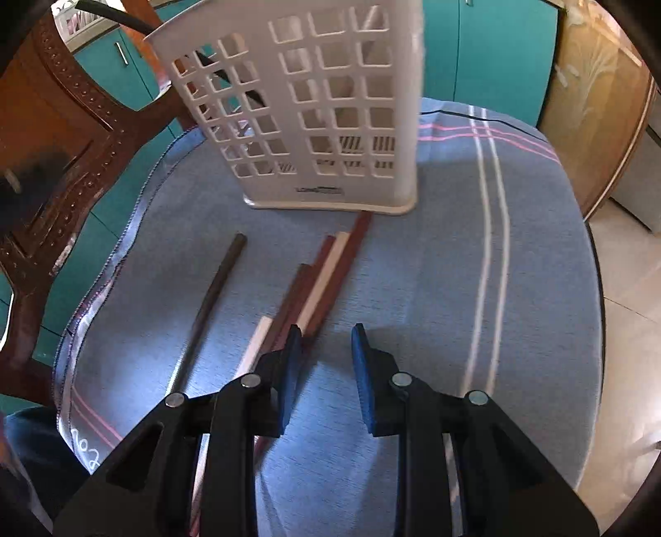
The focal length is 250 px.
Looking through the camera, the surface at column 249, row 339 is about 0.155 metres away.
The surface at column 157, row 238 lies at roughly 0.218 metres from the camera.
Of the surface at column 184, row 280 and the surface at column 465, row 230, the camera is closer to the surface at column 465, row 230.
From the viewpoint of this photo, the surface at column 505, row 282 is 0.137 metres away.
